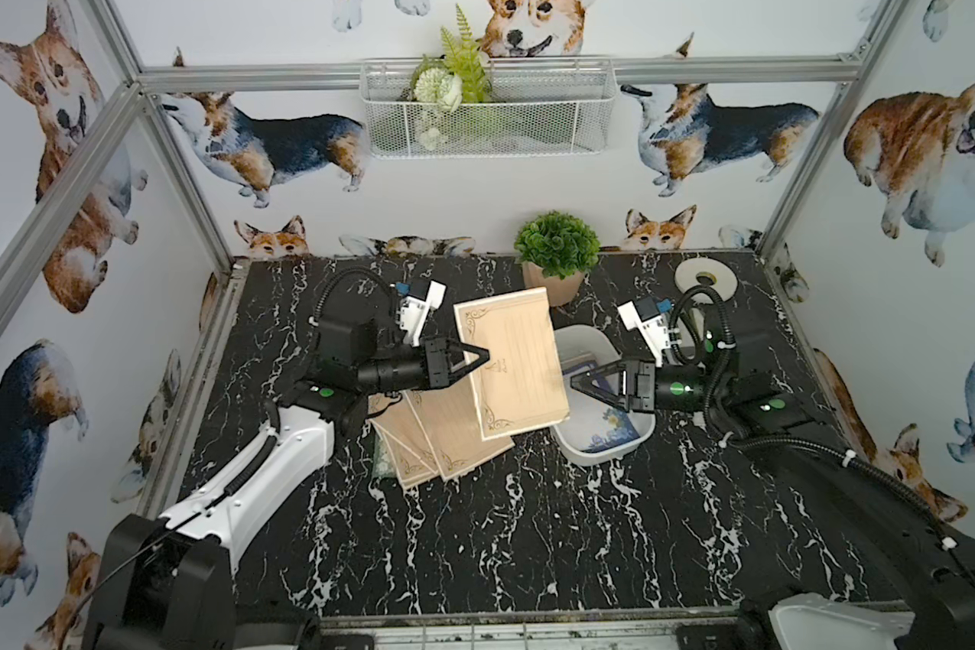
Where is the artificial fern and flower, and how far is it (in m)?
(443, 82), 0.831 m
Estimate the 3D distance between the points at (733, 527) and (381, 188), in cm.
86.5
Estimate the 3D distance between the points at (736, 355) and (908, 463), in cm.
52.2
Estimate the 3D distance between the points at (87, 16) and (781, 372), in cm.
127.3
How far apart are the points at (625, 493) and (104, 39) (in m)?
1.064
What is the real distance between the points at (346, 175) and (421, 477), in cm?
58.7
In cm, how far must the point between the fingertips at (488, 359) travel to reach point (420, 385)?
10.5
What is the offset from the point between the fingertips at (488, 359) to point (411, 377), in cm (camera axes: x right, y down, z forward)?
-9.5, 1.5, -6.5
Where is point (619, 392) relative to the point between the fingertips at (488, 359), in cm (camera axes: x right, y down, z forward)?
15.4, 3.1, -8.7
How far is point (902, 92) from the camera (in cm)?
88.7
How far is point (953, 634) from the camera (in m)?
0.409
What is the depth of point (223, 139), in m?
1.041
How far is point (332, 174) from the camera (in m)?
1.110
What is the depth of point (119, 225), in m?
0.896
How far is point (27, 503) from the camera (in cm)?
69.9
